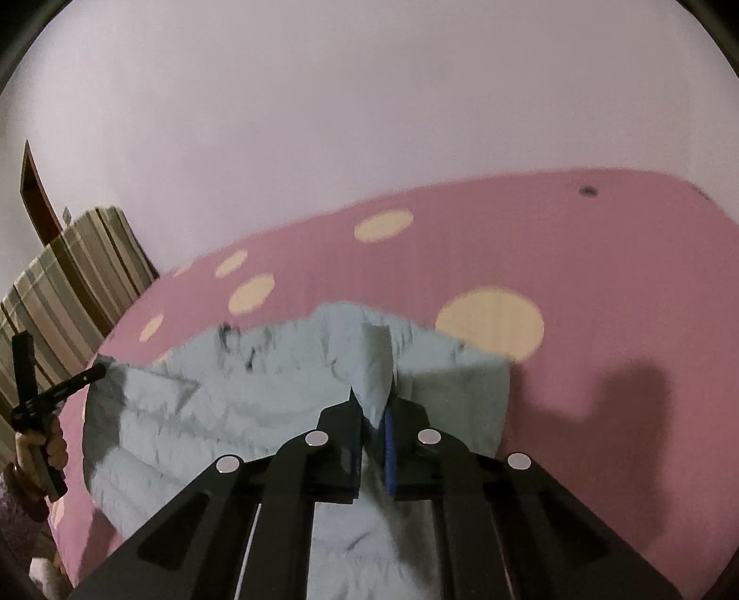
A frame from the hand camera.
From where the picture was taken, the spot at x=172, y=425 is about 29.5 cm away.
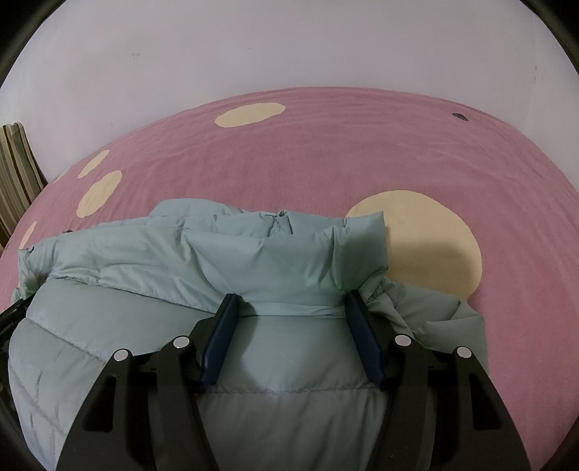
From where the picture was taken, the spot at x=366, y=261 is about 11.9 cm away.
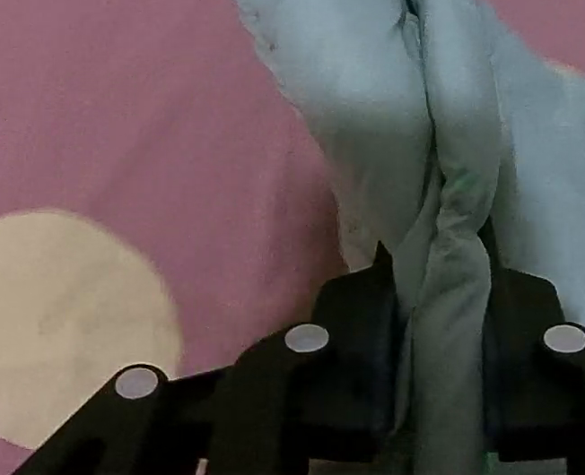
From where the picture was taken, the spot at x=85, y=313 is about 23.1 cm away.
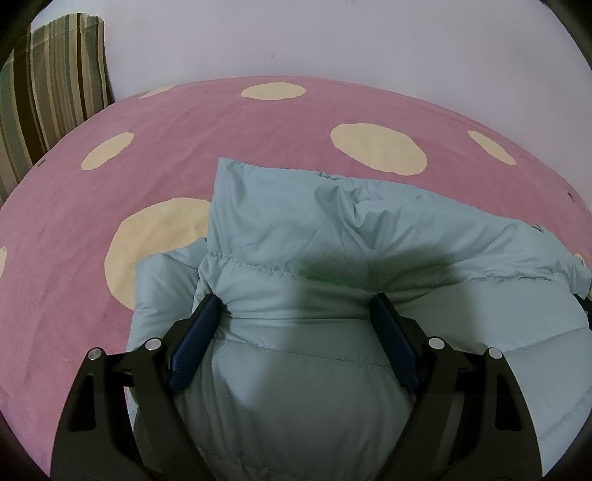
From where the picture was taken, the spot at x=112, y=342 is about 9.2 cm away.
